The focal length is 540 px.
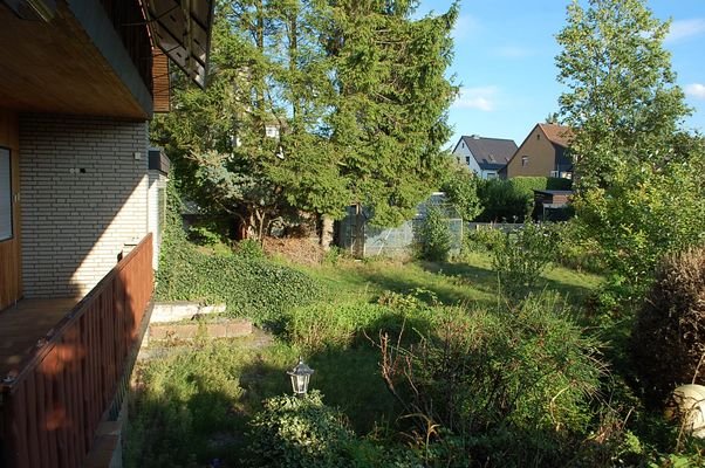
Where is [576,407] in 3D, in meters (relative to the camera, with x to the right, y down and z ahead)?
(2.33, 1.81, 5.66)

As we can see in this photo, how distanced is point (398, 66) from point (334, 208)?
5083 millimetres

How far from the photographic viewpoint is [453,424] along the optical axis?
17.4 ft

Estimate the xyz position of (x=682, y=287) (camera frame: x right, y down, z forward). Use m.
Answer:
(3.90, 0.63, 6.45)

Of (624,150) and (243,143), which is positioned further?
(624,150)

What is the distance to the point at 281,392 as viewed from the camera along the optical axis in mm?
7320

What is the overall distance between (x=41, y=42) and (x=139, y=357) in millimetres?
6005

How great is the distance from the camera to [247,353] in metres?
8.97

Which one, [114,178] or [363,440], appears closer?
[363,440]

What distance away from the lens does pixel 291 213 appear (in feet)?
60.5

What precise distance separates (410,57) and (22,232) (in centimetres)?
1304

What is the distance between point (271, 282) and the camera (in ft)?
41.2

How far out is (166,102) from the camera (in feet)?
34.4

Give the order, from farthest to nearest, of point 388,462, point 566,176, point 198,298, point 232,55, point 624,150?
point 566,176
point 624,150
point 232,55
point 198,298
point 388,462

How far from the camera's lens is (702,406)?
18.1 feet

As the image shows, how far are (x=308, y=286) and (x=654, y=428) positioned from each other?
26.8 feet

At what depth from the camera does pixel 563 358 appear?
5.62 metres

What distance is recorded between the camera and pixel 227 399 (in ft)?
23.4

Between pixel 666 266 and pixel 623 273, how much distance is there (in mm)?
2825

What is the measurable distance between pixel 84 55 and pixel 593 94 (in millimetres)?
28071

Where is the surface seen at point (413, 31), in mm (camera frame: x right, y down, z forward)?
(1944, -6426, 17219)

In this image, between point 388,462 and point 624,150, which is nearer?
point 388,462

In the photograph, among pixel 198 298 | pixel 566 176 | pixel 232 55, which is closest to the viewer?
pixel 198 298
